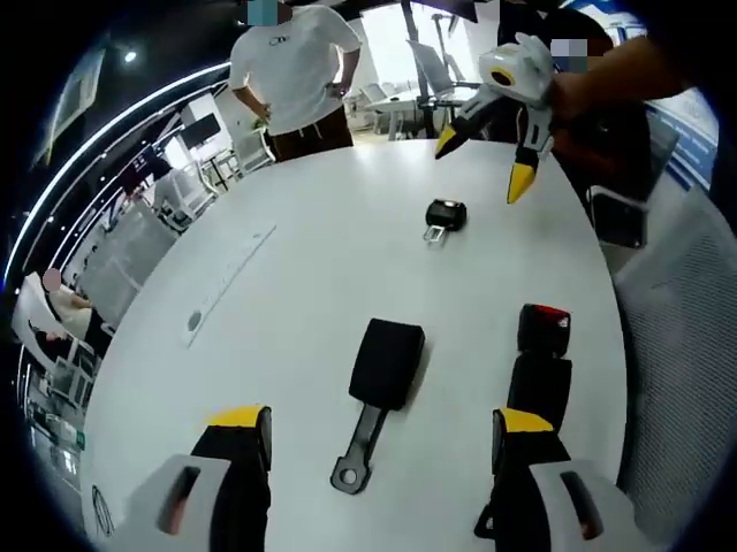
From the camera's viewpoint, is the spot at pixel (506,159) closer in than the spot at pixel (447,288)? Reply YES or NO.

NO

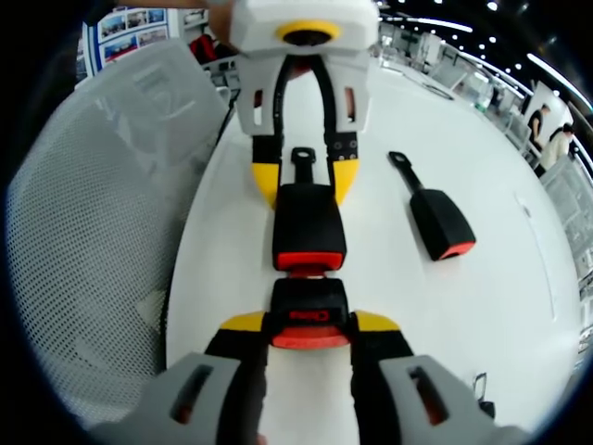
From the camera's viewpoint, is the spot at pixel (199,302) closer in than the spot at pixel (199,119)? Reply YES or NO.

YES

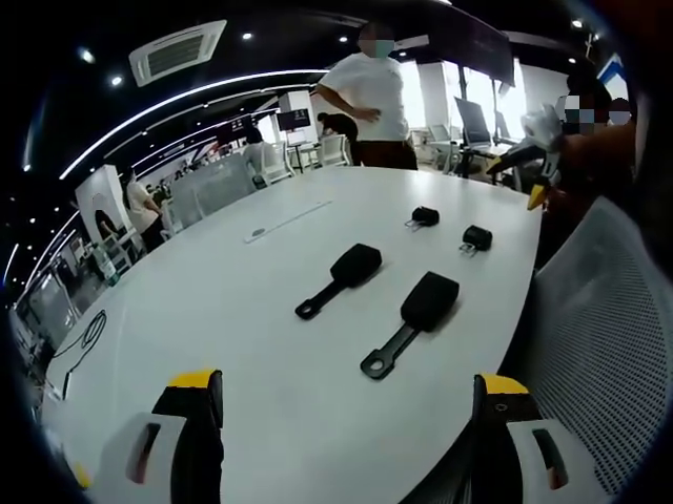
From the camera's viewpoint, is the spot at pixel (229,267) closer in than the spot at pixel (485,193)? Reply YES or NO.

YES

